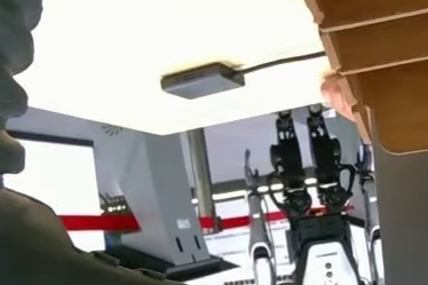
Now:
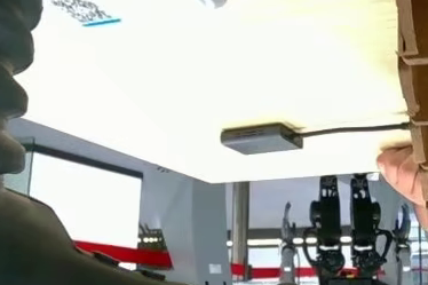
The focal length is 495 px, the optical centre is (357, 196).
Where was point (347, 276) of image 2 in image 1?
[316, 214]
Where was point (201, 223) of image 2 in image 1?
[162, 181]
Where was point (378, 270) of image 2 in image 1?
[346, 205]
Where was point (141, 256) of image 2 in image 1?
[107, 225]
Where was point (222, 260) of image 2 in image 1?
[189, 215]
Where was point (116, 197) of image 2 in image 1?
[71, 168]
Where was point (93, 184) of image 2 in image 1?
[42, 160]
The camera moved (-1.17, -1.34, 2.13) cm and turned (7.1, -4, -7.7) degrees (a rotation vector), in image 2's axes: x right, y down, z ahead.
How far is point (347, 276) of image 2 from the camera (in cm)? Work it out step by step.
Same point in image 1: (316, 214)
Lens distortion: small
Without the rotation = (316, 214) rotated by (-7.1, 4, 7.7) degrees = (344, 272)
Parallax in y = 272 − 276 = -4 px, too small to triangulate
Estimated depth ≈ 232.7 cm
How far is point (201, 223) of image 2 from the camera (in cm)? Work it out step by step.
Same point in image 1: (162, 181)
Lens distortion: small
Without the rotation = (162, 181) rotated by (-7.1, 4, 7.7) degrees = (200, 219)
Parallax in y = 219 − 223 = -4 px, too small to triangulate
Estimated depth ≈ 152.7 cm
